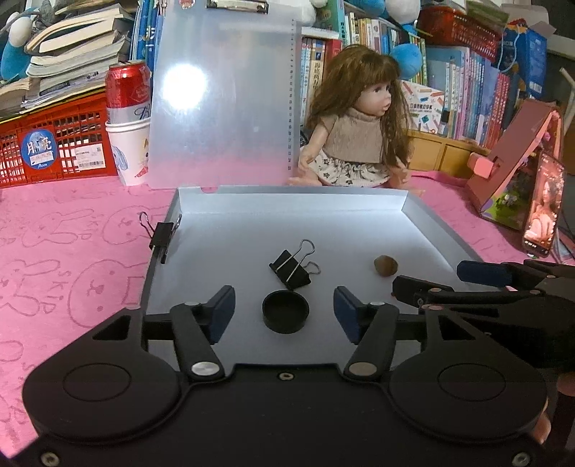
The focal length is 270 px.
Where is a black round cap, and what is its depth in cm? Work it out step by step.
Location: (286, 312)
Endpoints: (262, 311), (309, 311)
Size in pixels = 309 - 262 = 47 px
Real size ~ 3.4 cm
Depth = focal length * real size / size in pixels = 270 * 3.4 / 47 = 19.5 cm
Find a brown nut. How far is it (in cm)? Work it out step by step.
Location: (386, 265)
Endpoints: (375, 271), (396, 260)
Size in pixels = sqrt((396 - 375)**2 + (271 - 260)**2) = 24 px
Real size ~ 2.2 cm
Depth = focal length * real size / size in pixels = 270 * 2.2 / 24 = 24.8 cm
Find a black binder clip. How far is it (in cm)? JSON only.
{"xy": [293, 267], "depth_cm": 21.8}
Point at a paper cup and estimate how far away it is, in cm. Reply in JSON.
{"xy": [130, 152], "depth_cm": 32.1}
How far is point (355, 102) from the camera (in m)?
0.35
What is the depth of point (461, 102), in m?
0.46
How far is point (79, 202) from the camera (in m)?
0.30
